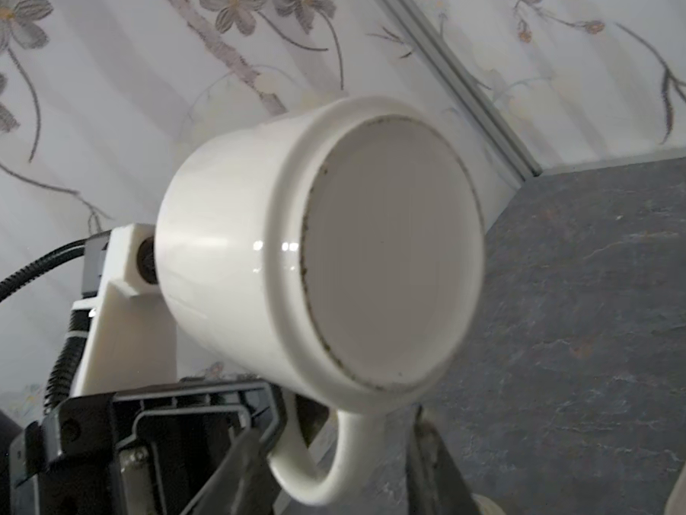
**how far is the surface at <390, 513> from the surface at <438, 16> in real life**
64 cm

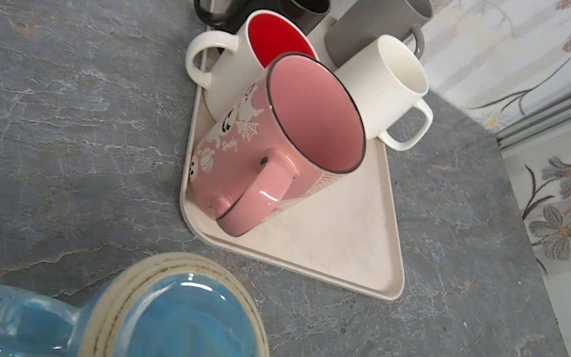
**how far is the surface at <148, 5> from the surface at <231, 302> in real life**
31 cm

